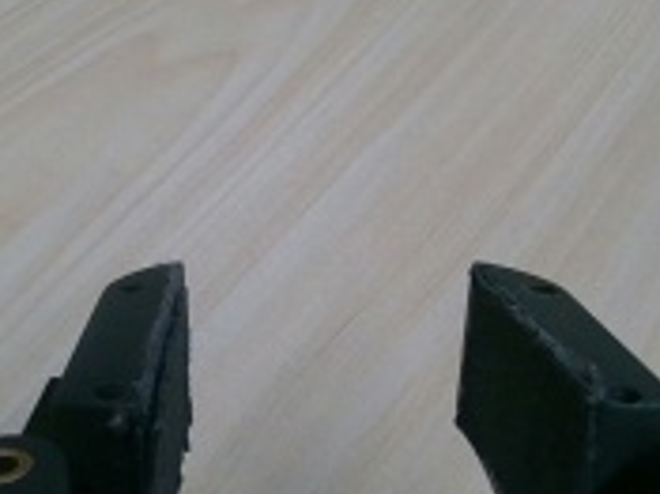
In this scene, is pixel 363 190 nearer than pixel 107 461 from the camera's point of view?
No

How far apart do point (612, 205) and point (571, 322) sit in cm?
14.1

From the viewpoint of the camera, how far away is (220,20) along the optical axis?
0.788ft

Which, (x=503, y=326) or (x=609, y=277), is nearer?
(x=503, y=326)

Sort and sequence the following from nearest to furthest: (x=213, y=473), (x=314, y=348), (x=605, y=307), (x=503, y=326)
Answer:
1. (x=503, y=326)
2. (x=213, y=473)
3. (x=314, y=348)
4. (x=605, y=307)

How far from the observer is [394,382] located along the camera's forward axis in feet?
0.586

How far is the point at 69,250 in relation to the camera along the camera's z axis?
184mm

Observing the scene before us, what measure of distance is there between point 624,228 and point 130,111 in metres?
0.131

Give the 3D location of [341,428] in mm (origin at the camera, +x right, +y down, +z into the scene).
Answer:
(2, 38, 170)

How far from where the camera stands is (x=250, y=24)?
24.1 cm

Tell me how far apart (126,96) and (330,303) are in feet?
0.266

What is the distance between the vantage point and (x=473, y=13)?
0.858 ft

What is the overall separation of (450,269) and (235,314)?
54 millimetres

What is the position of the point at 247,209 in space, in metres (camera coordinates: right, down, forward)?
(-0.021, -0.009, 0.200)

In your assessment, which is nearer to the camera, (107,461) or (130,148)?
(107,461)

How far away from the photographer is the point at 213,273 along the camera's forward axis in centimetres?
18.7

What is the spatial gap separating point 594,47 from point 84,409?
0.748 ft

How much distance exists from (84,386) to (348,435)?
0.332 ft

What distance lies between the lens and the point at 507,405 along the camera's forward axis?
9.3 cm

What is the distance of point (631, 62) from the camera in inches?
10.22

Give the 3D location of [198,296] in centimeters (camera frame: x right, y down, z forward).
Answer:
(-3.0, 1.1, 18.3)

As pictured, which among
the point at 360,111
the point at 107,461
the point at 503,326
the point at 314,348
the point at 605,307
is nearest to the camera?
the point at 107,461

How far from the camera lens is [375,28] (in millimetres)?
249
